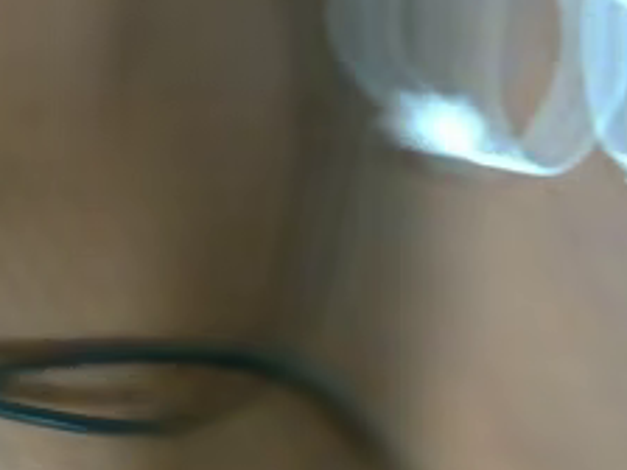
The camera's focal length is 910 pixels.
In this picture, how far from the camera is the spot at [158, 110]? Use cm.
24.2 cm
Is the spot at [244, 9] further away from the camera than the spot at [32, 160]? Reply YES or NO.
YES
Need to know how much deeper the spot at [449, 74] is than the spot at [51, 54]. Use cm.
6.6 cm
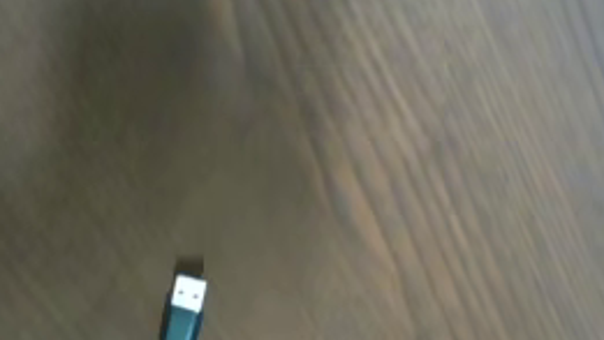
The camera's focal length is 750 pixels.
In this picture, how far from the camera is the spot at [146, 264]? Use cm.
29.7 cm
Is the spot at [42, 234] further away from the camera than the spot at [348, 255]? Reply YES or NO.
NO
